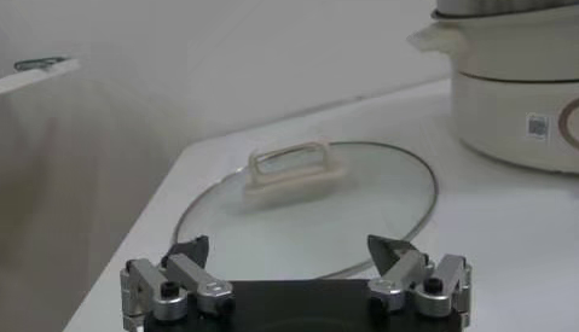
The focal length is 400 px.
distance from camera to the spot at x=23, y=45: 72 centimetres.
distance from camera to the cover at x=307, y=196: 45 centimetres.
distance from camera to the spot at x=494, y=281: 28 centimetres.
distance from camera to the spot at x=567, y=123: 33 centimetres.
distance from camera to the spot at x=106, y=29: 71 centimetres.
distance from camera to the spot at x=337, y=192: 44 centimetres.
